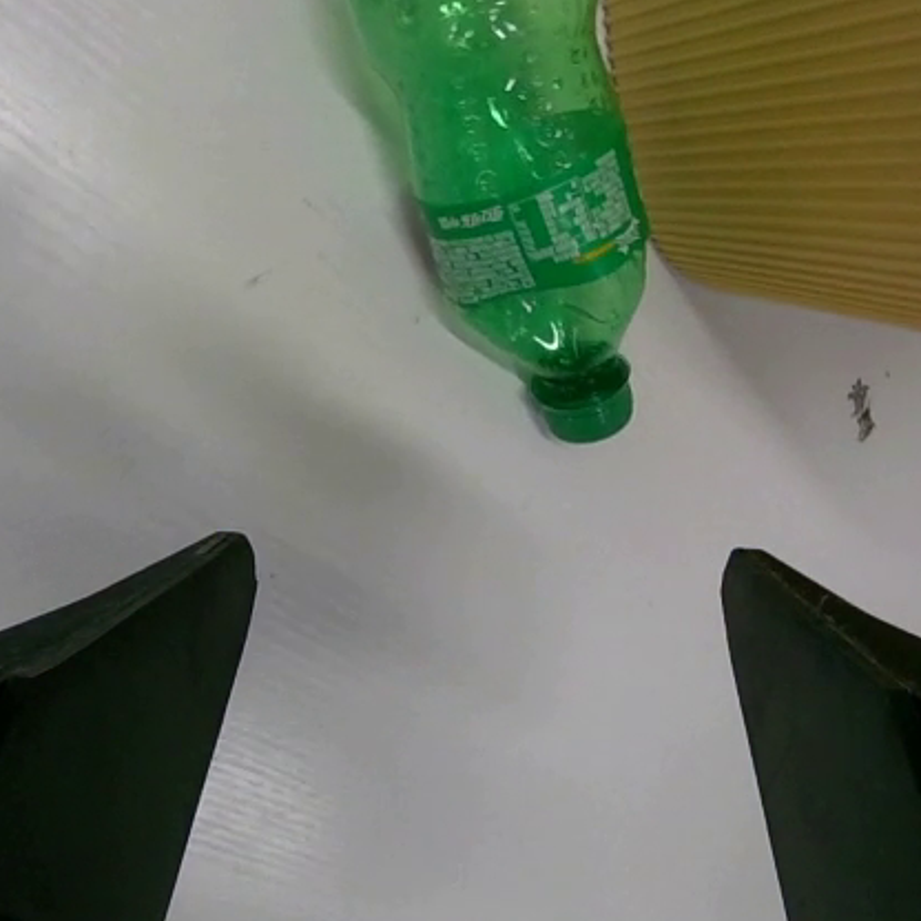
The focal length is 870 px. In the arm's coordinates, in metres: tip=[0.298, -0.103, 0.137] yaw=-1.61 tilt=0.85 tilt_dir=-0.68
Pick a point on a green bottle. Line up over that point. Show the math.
Green bottle: pixel (508, 158)
Going straight down, the gripper lands at: (257, 440)
Error right in the image ≈ 0.049 m
Error up in the image ≈ 0.074 m
Image right, in the arm's axes = (cos(yaw), sin(yaw)) = (cos(-1.61), sin(-1.61)) = (-0.039, -0.999)
Image up, in the arm's axes = (-sin(yaw), cos(yaw)) = (0.999, -0.039)
Move = error right × image right + error up × image up = 0.049 × (-0.039, -0.999) + 0.074 × (0.999, -0.039) = (0.072, -0.052) m
Target = tip + move = (0.298, -0.103) + (0.072, -0.052) = (0.370, -0.155) m
Distance to move = √(0.072² + (-0.052)²) = 0.089 m
Lined up already (within 0.02 m)? 0.089 ≥ 0.02, so no
